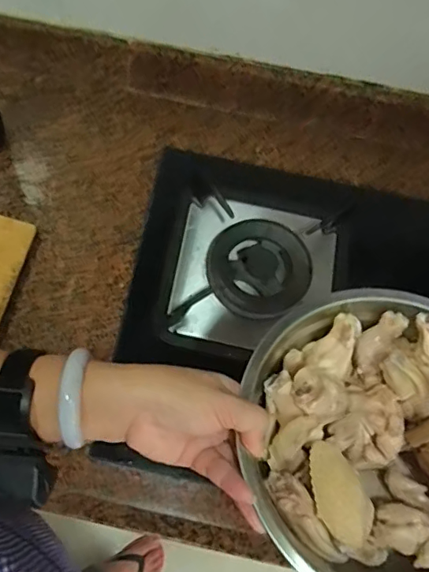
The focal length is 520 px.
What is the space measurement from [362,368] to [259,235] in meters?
0.265

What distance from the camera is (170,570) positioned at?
1354mm

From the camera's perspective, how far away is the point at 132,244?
2.247ft

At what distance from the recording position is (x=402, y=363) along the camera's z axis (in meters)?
0.428

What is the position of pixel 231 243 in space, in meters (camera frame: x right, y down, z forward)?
(0.018, -0.054, 0.676)

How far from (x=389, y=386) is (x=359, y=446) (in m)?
0.054

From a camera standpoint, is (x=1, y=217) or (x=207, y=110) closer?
(x=1, y=217)

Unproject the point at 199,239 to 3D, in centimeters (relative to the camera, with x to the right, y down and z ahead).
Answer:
(-2.3, -6.1, 69.4)

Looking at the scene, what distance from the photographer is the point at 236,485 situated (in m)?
0.363

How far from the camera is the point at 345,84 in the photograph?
73.6cm

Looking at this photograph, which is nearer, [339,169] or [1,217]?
[1,217]

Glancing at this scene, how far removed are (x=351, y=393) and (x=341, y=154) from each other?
0.440 metres

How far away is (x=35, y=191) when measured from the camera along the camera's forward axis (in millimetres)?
688

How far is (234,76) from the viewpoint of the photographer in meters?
0.721

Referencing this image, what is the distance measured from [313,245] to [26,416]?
48.1 centimetres

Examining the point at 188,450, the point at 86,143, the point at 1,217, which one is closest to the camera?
the point at 188,450

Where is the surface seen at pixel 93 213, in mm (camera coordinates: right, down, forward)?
(-166, -98, 693)

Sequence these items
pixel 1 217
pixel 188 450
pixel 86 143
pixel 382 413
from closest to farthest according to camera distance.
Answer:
1. pixel 188 450
2. pixel 382 413
3. pixel 1 217
4. pixel 86 143

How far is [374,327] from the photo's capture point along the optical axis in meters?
0.462

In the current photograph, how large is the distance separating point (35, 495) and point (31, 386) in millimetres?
73

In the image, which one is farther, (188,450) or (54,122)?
(54,122)

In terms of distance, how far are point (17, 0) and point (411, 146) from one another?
37.37 inches

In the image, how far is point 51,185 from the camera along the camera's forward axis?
0.695 metres
